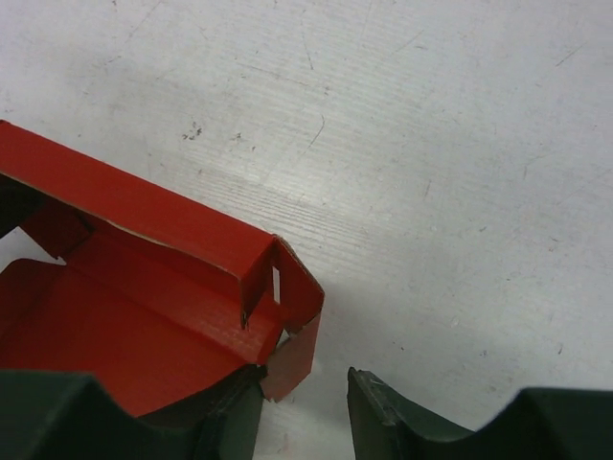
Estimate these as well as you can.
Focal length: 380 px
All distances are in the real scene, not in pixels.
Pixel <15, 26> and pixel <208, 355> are 0.232 meters apart.
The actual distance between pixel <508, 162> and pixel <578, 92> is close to 0.054 meters.
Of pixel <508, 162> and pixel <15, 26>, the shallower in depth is pixel <508, 162>.
